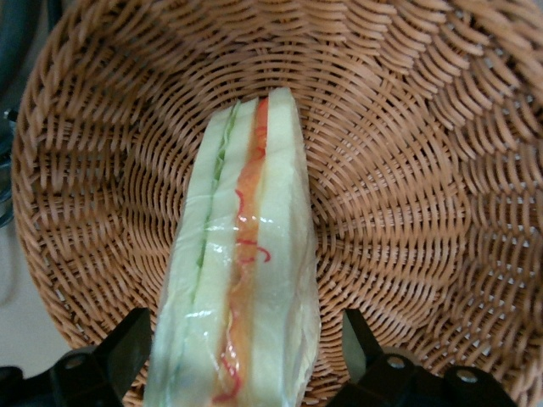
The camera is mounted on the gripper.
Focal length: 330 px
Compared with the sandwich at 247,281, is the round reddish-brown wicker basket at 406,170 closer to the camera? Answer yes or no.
no

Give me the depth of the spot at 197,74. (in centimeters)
Somewhere near 18.7 cm.

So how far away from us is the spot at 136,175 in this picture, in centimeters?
Around 21.3 cm.

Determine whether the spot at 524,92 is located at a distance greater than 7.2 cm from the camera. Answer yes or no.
yes

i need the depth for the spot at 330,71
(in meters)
Approximately 0.172 m.

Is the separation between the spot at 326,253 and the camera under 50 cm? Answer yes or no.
yes

